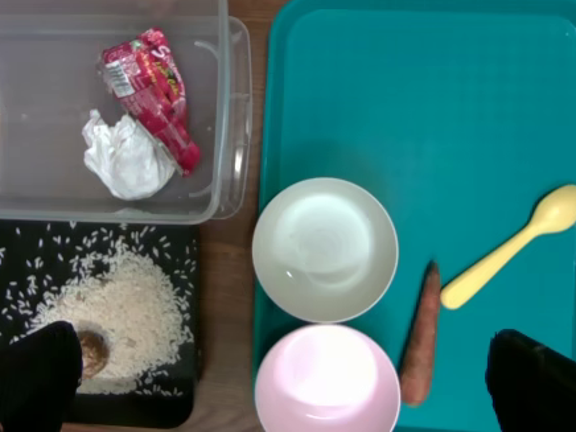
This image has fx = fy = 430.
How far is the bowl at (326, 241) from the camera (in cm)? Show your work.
Actual span ≈ 12.6 cm
Opposite edges: (252, 250), (398, 250)
Span in the image = 398 - 252 = 146 px
Distance = focal length * actual span / span in the image = 430 * 12.6 / 146 = 37.1 cm
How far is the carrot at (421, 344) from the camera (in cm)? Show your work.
Actual span ≈ 12.5 cm
Opposite edges: (411, 404), (435, 264)
Span in the image = sqrt((435 - 411)^2 + (404 - 264)^2) = 142 px
Distance = focal length * actual span / span in the image = 430 * 12.5 / 142 = 37.9 cm
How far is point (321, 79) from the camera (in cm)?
40.4
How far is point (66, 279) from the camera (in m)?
0.42
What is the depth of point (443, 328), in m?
0.40
